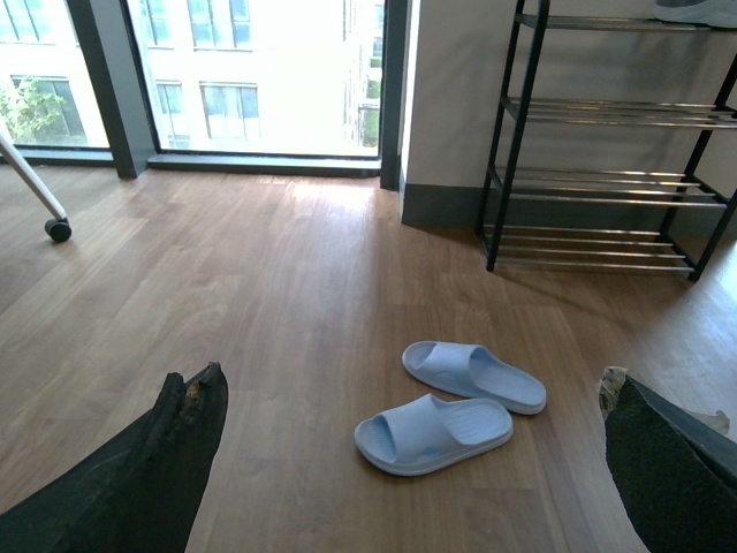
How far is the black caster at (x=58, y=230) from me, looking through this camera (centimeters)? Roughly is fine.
120 cm.
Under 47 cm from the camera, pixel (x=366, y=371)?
No.
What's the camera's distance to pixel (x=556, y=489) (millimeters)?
632 mm.
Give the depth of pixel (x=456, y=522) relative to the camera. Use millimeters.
594 mm.
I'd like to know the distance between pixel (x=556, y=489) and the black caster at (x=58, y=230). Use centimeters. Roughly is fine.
129 cm.
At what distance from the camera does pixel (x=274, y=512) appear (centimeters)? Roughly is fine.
60 cm.
